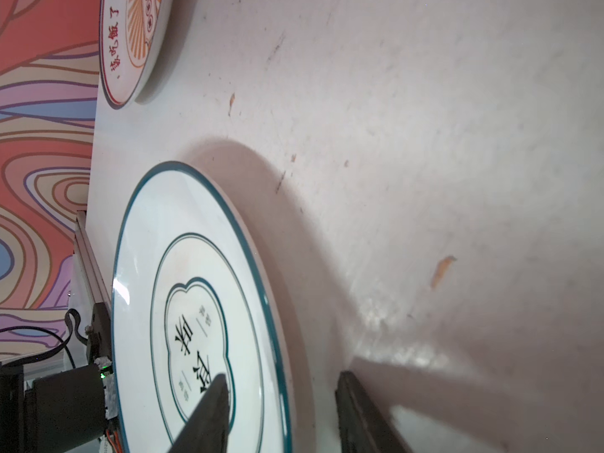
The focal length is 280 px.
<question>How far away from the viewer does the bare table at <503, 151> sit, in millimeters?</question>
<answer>Roughly 69mm</answer>
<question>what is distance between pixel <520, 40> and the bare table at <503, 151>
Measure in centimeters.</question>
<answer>Roughly 2.3cm</answer>
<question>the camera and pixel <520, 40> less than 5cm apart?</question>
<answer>No</answer>
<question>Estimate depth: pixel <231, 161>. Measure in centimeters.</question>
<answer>Roughly 14.3cm</answer>
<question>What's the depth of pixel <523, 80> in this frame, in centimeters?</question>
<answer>Roughly 6.7cm</answer>
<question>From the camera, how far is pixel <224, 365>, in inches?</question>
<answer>Roughly 5.6in</answer>
